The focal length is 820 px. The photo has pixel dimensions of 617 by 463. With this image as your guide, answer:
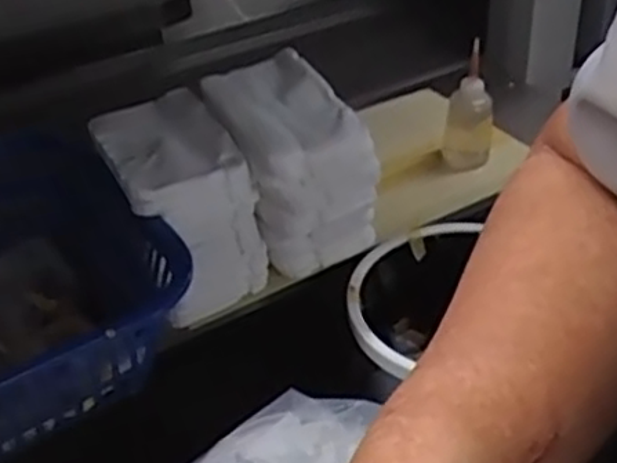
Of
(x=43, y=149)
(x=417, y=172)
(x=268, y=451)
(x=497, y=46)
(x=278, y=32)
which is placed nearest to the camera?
(x=268, y=451)

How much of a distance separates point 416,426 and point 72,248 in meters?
0.790

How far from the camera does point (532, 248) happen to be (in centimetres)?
30.4

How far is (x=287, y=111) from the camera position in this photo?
3.161 ft

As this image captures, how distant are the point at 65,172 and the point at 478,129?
546mm

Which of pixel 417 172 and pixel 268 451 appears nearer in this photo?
pixel 268 451

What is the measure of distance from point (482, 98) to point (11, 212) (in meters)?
0.629

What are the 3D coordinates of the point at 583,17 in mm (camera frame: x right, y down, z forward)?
(445, -347, 1332)

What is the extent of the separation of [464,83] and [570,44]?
0.346m

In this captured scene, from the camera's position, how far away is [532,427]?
249mm

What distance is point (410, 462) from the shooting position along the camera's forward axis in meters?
0.222

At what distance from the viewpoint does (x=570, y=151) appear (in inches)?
13.87

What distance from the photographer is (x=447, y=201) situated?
1131mm

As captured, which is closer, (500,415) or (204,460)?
(500,415)

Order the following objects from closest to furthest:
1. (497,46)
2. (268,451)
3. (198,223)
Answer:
(268,451)
(198,223)
(497,46)

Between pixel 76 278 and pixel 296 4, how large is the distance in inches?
39.82

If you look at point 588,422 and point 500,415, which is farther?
point 588,422

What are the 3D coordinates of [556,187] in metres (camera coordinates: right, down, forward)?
(0.100, -0.018, 0.328)

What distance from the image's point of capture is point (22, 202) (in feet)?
3.453

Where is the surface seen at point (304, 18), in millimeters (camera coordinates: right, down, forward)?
(-8, -453, 1782)

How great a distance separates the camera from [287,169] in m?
0.883

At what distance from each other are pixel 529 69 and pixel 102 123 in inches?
27.54

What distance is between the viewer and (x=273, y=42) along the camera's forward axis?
5.821 feet
